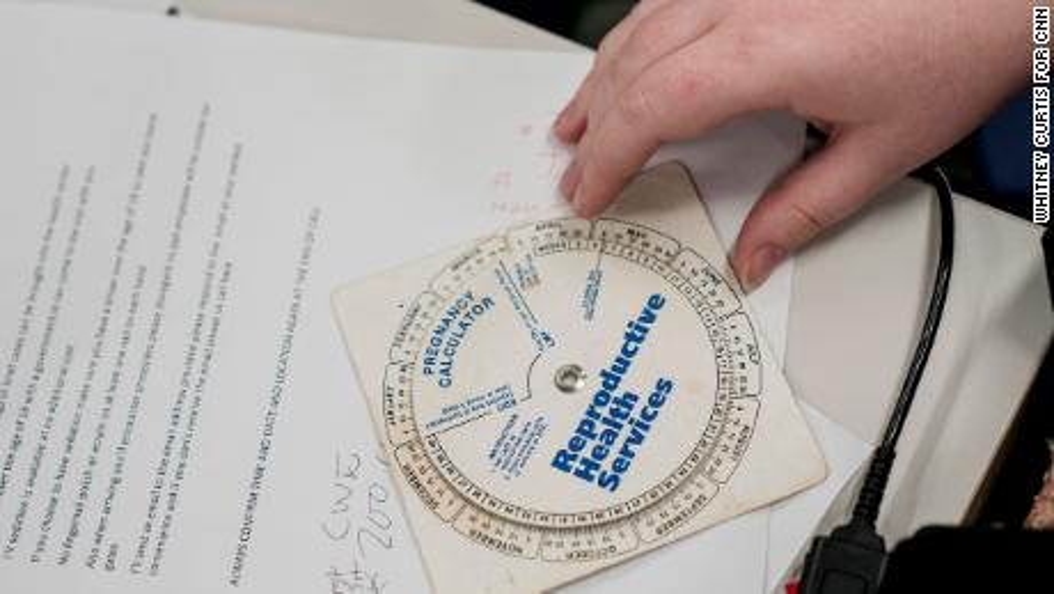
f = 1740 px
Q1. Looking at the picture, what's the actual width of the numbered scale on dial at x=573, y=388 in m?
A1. 0.112 metres

